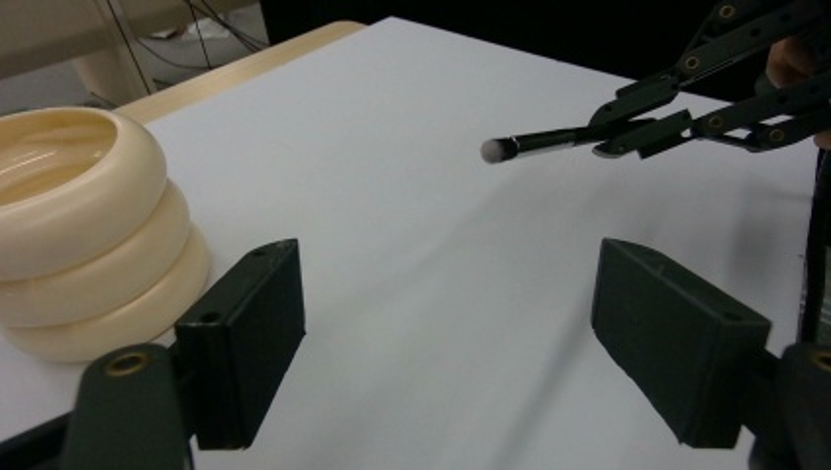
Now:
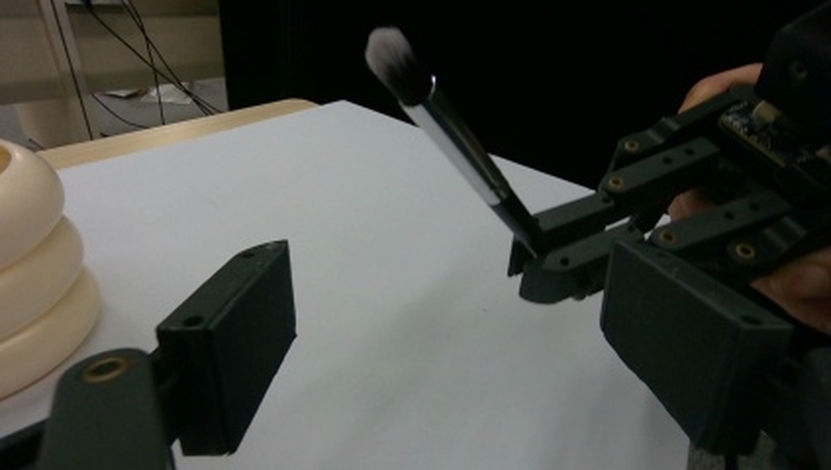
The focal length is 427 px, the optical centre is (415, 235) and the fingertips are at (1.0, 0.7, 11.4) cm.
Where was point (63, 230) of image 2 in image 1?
[170, 193]
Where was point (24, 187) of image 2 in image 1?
[131, 156]
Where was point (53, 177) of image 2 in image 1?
[153, 142]
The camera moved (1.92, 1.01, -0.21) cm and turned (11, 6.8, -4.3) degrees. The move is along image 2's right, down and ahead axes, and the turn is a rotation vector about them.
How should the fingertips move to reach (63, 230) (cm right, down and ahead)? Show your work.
Same point in image 1: (170, 193)
Lens distortion: small
With the camera's turn undone = (170, 193) rotated by (-11, -6.8, 4.3) degrees = (100, 253)
Shift in x = 100 - 63 = 37 px
Pixels from centre = 100 - 415 = -315 px
Depth = (focal length × move right - pixels from centre × move ahead) / shift = (427 × 1.92 - (-315) × (-0.21)) / 37 = (819.84 - 66.15) / 37 = 753.69 / 37 = 20.4 cm
Right of the camera ≈ -17.0 cm
Down from the camera ≈ -0.3 cm
From the fingertips = (right, down, depth) - fingertips = (-17.0, -0.3, 20.4) - (1.0, 0.7, 11.4) = (-18.0, -1.0, 9.0) cm
If I closed now, would that point be between the fingertips? no
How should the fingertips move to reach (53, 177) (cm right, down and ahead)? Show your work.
Same point in image 1: (153, 142)
Lens distortion: small
With the camera's turn undone = (153, 142) rotated by (-11, -6.8, 4.3) degrees = (92, 199)
Shift in x = 92 - 53 = 39 px
Pixels from centre = 92 - 415 = -323 px
Depth = (focal length × move right - pixels from centre × move ahead) / shift = (427 × 1.92 - (-323) × (-0.21)) / 39 = (819.84 - 67.83) / 39 = 752.01 / 39 = 19.3 cm
Right of the camera ≈ -16.5 cm
Down from the camera ≈ -2.7 cm
From the fingertips = (right, down, depth) - fingertips = (-16.5, -2.7, 19.3) - (1.0, 0.7, 11.4) = (-17.5, -3.4, 7.9) cm
If I closed now, would that point be between the fingertips? no
